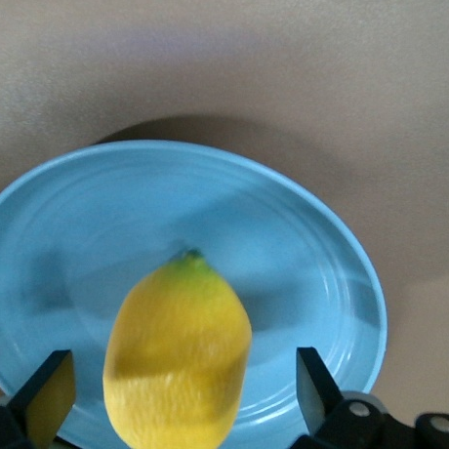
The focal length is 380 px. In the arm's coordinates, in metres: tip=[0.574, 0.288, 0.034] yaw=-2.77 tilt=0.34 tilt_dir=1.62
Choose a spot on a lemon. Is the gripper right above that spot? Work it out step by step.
Lemon: pixel (182, 334)
Going straight down, the gripper lands at: (186, 353)
Offset right in the image ≈ -0.001 m
Offset up in the image ≈ 0.011 m
Image right, in the arm's axes = (cos(yaw), sin(yaw)) = (cos(-2.77), sin(-2.77)) = (-0.932, -0.363)
Image up, in the arm's axes = (-sin(yaw), cos(yaw)) = (0.363, -0.932)
Move = offset right × image right + offset up × image up = -0.001 × (-0.932, -0.363) + 0.011 × (0.363, -0.932) = (0.005, -0.010) m
Target = tip + move = (0.574, 0.288) + (0.005, -0.010) = (0.579, 0.278) m
Distance to move = √(0.005² + (-0.010)²) = 0.011 m
Lined up (within 0.02 m)? 0.011 < 0.02, so yes
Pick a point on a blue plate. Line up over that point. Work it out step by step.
Blue plate: pixel (62, 244)
Going straight down, the gripper lands at: (186, 353)
Offset right in the image ≈ -0.068 m
Offset up in the image ≈ 0.030 m
Image right, in the arm's axes = (cos(yaw), sin(yaw)) = (cos(-2.77), sin(-2.77)) = (-0.932, -0.363)
Image up, in the arm's axes = (-sin(yaw), cos(yaw)) = (0.363, -0.932)
Move = offset right × image right + offset up × image up = -0.068 × (-0.932, -0.363) + 0.030 × (0.363, -0.932) = (0.074, -0.003) m
Target = tip + move = (0.574, 0.288) + (0.074, -0.003) = (0.648, 0.285) m
Distance to move = √(0.074² + (-0.003)²) = 0.074 m
Lined up to begin with (within 0.02 m)? 0.074 ≥ 0.02, so no
